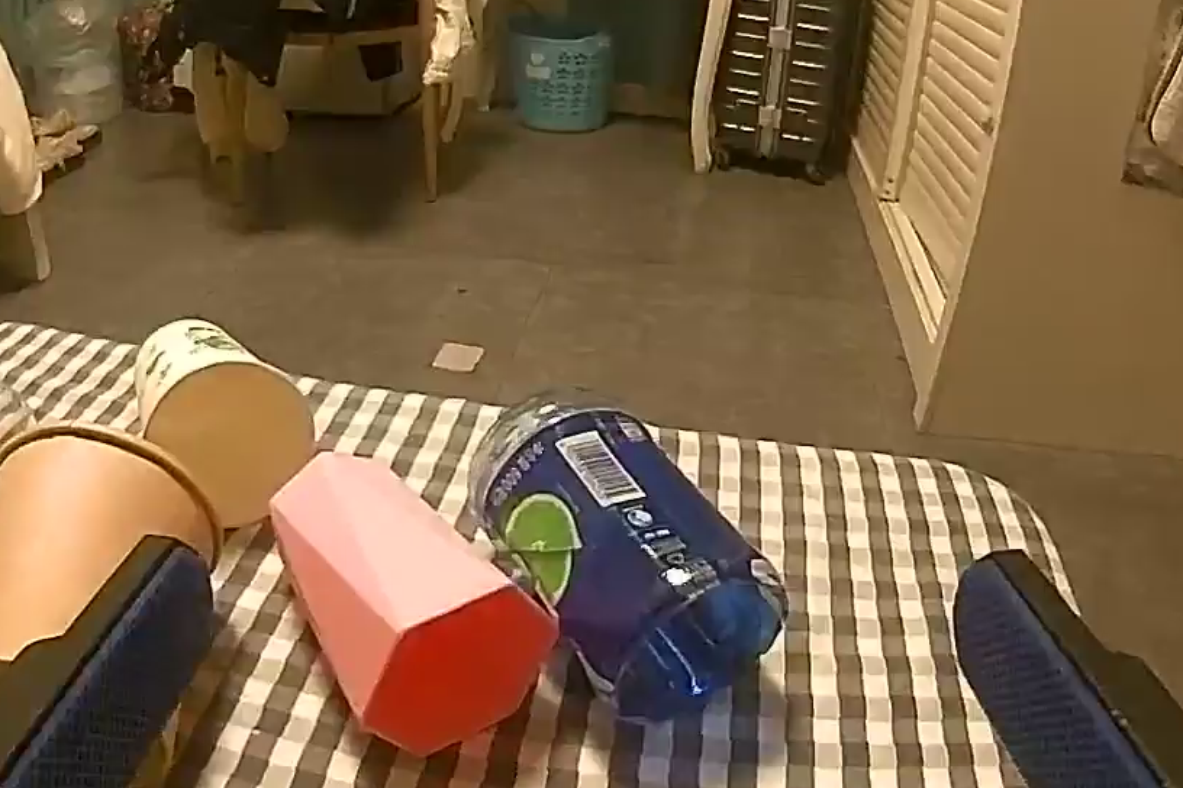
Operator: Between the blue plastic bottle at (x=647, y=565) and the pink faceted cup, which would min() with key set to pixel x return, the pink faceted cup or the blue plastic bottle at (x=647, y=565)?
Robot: The pink faceted cup
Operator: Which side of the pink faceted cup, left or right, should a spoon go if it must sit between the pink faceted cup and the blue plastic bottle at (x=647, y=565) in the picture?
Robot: Right
